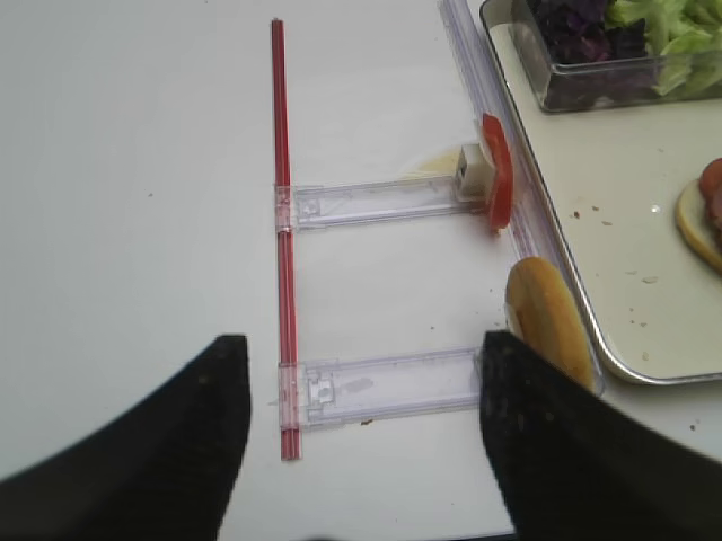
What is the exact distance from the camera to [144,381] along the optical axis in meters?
0.340

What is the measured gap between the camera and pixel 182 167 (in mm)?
434

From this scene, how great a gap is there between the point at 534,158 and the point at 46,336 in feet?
1.154

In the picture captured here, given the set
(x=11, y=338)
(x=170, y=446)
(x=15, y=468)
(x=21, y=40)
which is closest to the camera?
(x=170, y=446)

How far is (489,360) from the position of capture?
112 millimetres

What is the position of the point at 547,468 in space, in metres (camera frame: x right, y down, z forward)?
(0.028, 0.034, 0.085)

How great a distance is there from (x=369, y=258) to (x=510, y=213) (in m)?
0.099

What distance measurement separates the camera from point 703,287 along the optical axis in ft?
1.189

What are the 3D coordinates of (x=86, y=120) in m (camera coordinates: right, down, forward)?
(-0.230, -0.104, 0.465)

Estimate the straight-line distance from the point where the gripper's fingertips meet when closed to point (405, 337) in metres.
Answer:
0.233

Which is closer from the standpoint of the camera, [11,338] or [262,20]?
[11,338]

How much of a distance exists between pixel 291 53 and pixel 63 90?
0.201 m

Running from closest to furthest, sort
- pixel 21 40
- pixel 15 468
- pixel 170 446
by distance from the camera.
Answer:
1. pixel 170 446
2. pixel 15 468
3. pixel 21 40

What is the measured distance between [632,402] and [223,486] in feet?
0.956

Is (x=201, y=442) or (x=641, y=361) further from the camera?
(x=641, y=361)

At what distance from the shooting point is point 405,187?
16.40 inches

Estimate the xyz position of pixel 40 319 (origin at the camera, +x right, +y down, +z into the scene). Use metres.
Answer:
(-0.211, 0.049, 0.365)

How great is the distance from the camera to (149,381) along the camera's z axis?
0.340m

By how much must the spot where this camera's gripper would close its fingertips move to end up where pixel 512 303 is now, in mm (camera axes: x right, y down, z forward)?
(84, 5, 190)

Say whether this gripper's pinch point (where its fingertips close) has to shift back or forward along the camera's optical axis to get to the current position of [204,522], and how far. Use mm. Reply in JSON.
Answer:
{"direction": "back", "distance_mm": 28}

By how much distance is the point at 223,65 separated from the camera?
49.9cm

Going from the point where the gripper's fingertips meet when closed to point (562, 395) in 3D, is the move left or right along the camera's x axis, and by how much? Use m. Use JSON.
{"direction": "right", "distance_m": 0.031}

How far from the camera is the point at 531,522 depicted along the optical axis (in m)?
0.092

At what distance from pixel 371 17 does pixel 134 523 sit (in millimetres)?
530

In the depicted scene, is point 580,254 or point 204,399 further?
point 580,254

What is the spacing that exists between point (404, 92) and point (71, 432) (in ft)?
1.143

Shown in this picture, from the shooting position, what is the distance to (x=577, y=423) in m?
0.080
